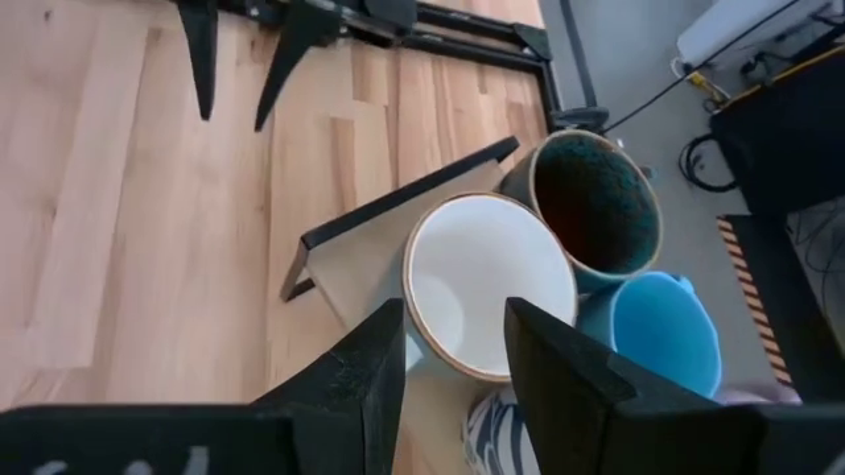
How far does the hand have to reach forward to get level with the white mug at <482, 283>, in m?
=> 0.10 m
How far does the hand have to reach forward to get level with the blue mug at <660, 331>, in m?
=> 0.16 m
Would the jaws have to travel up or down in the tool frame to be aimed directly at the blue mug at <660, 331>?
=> down
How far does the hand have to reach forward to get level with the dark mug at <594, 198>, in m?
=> 0.20 m
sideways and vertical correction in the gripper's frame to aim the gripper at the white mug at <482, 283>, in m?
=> right 0.02 m and down 0.04 m
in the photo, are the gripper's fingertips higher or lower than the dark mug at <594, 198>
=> lower
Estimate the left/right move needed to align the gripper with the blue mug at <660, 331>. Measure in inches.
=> right 6 in
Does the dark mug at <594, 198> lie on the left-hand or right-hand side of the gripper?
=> right
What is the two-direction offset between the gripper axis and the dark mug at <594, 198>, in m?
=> right 0.11 m and down 0.02 m
